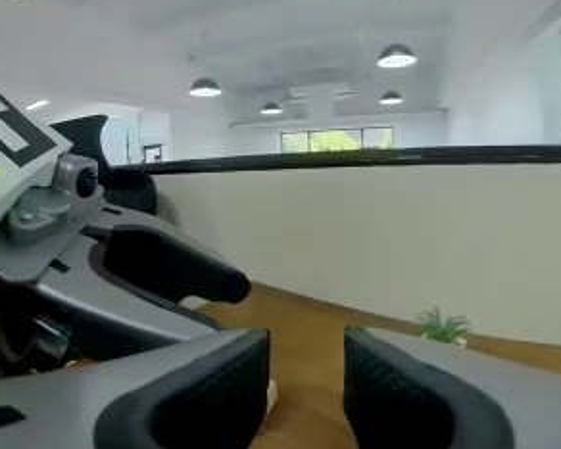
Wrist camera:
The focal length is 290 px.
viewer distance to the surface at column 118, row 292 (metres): 0.131
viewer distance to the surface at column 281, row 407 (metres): 0.321
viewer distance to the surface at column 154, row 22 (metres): 3.848
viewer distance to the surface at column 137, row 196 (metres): 0.632
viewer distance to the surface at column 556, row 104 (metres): 2.067
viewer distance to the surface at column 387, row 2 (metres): 3.227
